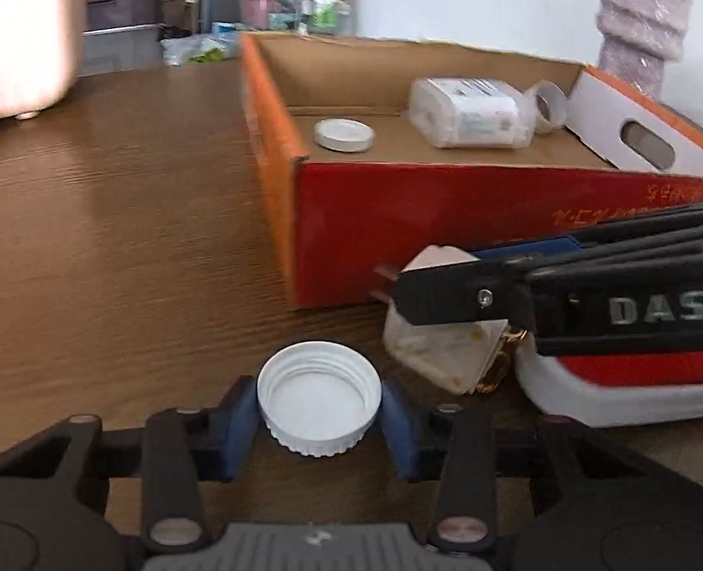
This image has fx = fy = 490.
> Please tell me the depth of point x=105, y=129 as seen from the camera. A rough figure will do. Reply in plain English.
Around 33 centimeters.
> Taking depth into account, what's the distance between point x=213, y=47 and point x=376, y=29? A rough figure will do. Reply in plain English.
I'd say 108 centimeters.
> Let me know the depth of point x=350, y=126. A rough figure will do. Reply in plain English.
Roughly 35 centimeters.
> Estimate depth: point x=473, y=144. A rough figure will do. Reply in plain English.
It's about 36 centimeters away.
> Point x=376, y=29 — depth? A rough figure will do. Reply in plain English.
I'd say 172 centimeters.
